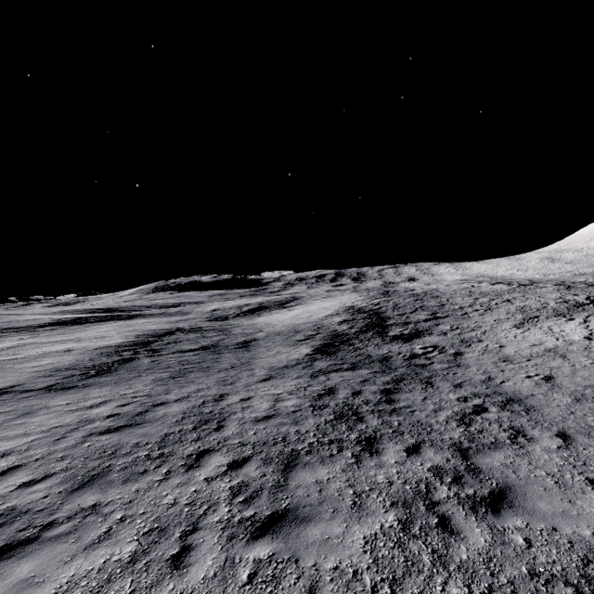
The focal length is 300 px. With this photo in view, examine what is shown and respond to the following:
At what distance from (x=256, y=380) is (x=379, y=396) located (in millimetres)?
5215

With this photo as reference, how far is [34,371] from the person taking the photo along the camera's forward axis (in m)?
14.7

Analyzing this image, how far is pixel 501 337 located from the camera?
63.0 ft

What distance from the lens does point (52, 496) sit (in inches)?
223

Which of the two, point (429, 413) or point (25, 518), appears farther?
point (429, 413)

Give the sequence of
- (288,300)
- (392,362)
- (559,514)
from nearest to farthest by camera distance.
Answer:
(559,514) → (392,362) → (288,300)

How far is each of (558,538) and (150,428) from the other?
29.6ft

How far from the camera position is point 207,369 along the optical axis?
14.7 metres

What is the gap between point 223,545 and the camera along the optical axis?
4.47 m

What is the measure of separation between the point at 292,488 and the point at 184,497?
2041mm

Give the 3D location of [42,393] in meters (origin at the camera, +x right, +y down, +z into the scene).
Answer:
(-10.03, 3.78, 11.69)

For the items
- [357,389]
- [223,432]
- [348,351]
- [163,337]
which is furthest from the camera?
[163,337]

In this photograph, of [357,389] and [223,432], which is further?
[357,389]

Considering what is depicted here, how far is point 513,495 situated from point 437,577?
2.68m

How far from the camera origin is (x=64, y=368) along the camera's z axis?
1516cm

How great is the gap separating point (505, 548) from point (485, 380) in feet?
30.1

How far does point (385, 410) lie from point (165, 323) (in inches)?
1112

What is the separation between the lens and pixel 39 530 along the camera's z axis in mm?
4855

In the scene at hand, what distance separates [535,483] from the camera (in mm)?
5863

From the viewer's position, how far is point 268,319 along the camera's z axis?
107ft

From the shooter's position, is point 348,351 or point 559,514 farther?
point 348,351

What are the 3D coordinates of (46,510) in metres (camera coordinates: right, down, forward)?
(-4.47, 3.81, 5.31)

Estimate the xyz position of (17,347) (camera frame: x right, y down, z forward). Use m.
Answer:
(-19.87, 3.59, 21.09)
